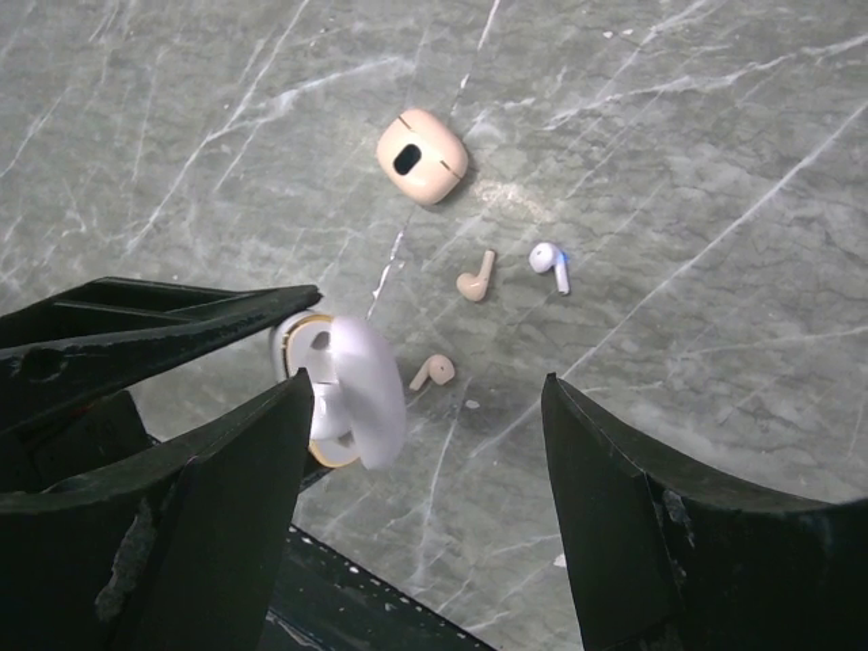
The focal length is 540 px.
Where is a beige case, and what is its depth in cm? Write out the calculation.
Location: (422, 155)
Edges: (388, 126), (455, 187)
Size in the image = sqrt((455 - 388)**2 + (187 - 126)**2) = 91 px
True size ~ 5.4 cm
Depth = focal length * true size / size in the image = 540 * 5.4 / 91 = 32.0 cm
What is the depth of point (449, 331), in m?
0.33
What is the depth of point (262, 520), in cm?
10.9
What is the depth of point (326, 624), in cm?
35.7
